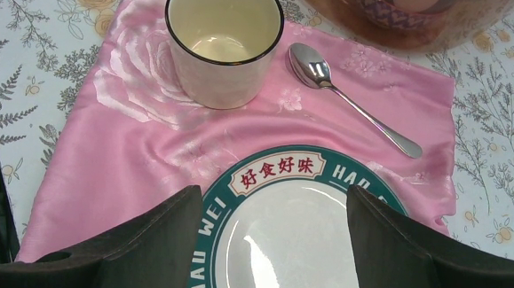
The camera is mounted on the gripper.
### What's the depth of the cream cup in this frame? Tell me briefly.
About 309mm from the camera.

### Along the approach direction, how far is the spoon past the fingertips? Answer in a sentence.
I'd say 201mm.

### If the gripper were to line up with the cream cup, would it shift left or right? Tell me briefly.
The cream cup? left.

### Exercise: find the lateral displacement from the fingertips to the spoon. Answer in a sentence.
My estimate is 34mm right.

